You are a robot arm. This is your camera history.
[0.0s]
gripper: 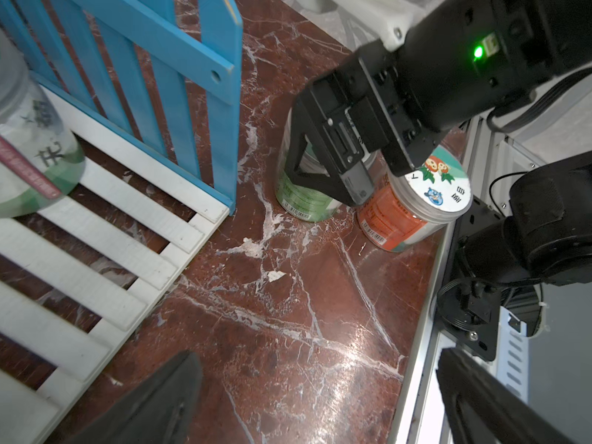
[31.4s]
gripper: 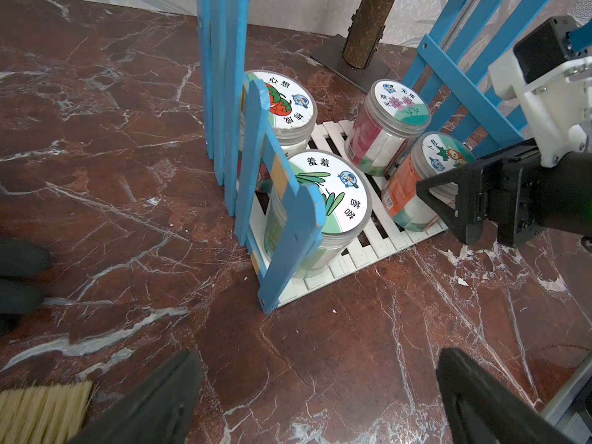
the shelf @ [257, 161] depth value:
16.7 cm.
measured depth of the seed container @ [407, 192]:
27.8 cm.
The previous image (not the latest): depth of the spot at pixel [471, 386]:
7.0 cm.
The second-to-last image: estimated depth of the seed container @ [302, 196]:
23.1 cm.
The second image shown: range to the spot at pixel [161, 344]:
21.7 cm.
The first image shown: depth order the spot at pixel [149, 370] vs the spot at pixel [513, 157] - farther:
The spot at pixel [513, 157].
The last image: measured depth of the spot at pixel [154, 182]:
28.6 cm.
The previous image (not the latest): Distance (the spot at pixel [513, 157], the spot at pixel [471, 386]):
51.8 cm.
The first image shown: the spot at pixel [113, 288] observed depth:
18.9 cm.
